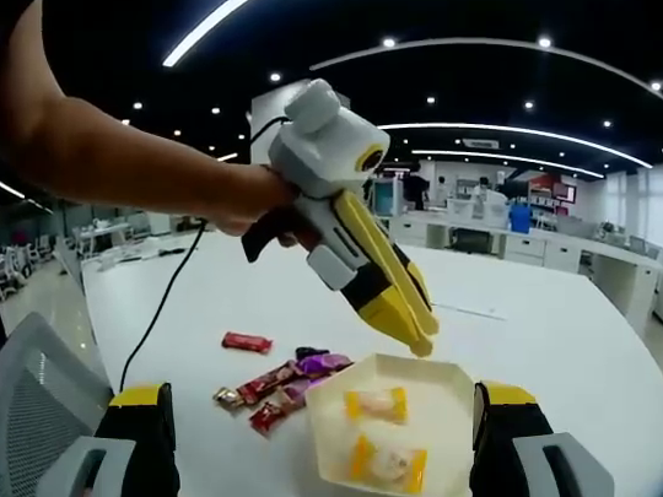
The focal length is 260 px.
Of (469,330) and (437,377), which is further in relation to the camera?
(469,330)

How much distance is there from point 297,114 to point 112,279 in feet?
3.318

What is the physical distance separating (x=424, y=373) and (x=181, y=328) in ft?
1.465

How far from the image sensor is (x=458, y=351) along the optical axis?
0.363m

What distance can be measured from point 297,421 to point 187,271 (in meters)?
0.755

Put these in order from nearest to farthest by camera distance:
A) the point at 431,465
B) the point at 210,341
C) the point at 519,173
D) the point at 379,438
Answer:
1. the point at 431,465
2. the point at 379,438
3. the point at 210,341
4. the point at 519,173

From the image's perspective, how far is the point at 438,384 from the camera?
11.03 inches

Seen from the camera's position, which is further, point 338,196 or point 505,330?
point 505,330

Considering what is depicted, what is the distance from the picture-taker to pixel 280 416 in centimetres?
24.2

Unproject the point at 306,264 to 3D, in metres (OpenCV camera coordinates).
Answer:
(-0.087, 0.055, 0.895)

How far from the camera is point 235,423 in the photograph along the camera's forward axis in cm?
22.7

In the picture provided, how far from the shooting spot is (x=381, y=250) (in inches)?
8.17

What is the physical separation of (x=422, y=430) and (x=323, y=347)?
21.5 cm

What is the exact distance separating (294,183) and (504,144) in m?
6.798

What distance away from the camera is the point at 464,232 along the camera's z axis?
9.965ft

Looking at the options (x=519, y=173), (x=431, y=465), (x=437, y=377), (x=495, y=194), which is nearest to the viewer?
(x=431, y=465)

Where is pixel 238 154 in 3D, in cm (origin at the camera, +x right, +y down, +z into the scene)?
(-197.1, -207.7, 509.0)

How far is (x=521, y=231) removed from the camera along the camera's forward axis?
1.949 metres

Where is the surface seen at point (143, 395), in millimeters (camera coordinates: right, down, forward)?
(-76, 58, 71)

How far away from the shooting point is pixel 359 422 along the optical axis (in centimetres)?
23.1

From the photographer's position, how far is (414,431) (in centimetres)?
21.4

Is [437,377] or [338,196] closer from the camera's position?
[338,196]

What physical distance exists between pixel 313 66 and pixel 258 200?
3332 mm
